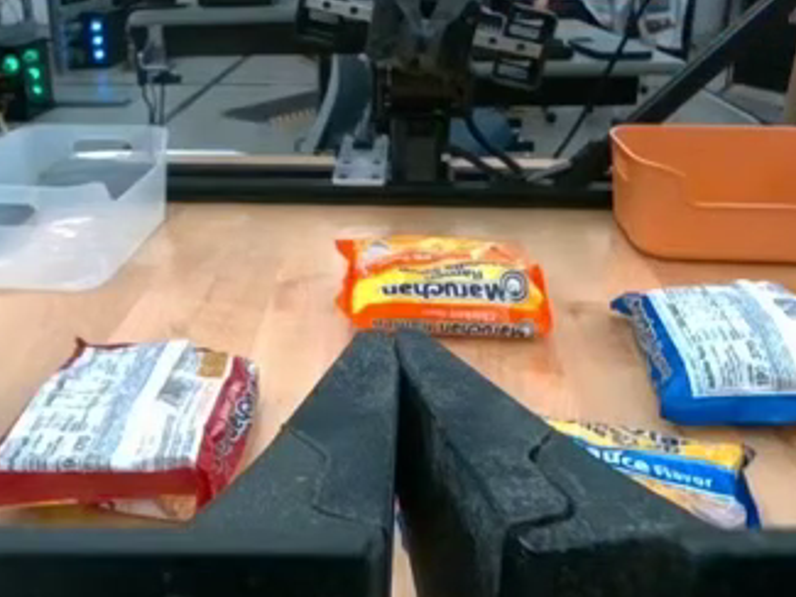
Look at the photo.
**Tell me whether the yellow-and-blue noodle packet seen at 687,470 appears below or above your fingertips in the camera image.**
below

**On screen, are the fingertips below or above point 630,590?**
above

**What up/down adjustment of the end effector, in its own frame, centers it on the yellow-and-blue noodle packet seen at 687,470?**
down by 142mm

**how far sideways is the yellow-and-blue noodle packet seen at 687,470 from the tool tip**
right by 138mm

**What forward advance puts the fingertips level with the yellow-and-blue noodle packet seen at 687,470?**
171mm

